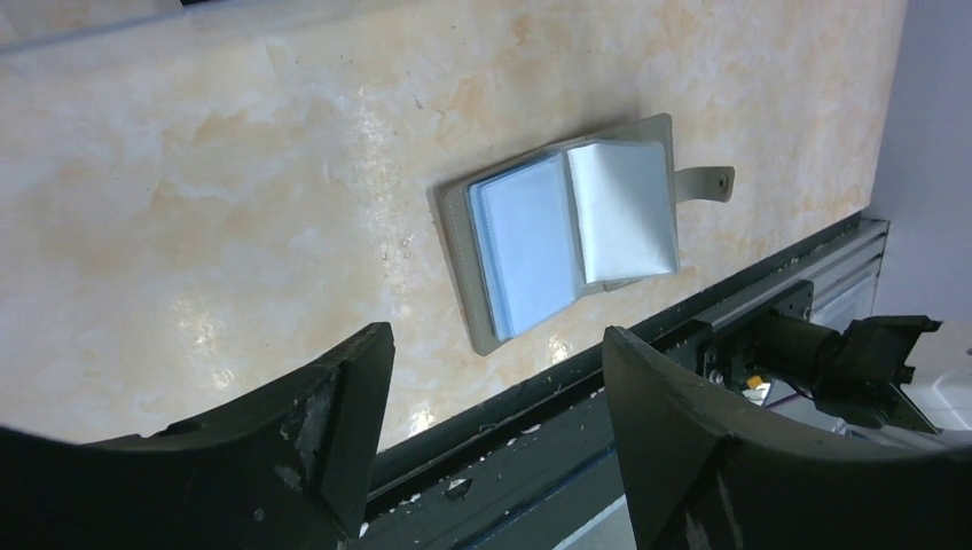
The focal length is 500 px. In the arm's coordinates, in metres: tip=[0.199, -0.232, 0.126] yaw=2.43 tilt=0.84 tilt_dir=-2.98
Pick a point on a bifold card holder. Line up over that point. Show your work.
Bifold card holder: at (558, 220)
Going straight down, the gripper lands at: (356, 266)
Gap right in the image ≈ 0.119 m
Gap up in the image ≈ 0.014 m
Image right, in the arm's axes = (cos(yaw), sin(yaw)) = (cos(2.43), sin(2.43)) = (-0.757, 0.653)
Image up, in the arm's axes = (-sin(yaw), cos(yaw)) = (-0.653, -0.757)
Move = gap right × image right + gap up × image up = 0.119 × (-0.757, 0.653) + 0.014 × (-0.653, -0.757) = (-0.099, 0.067) m
New position = tip + move = (0.199, -0.232) + (-0.099, 0.067) = (0.100, -0.165) m
Length of the move = √((-0.099)² + 0.067²) = 0.120 m
Already lined up (within 0.02 m)? 0.120 ≥ 0.02, so no
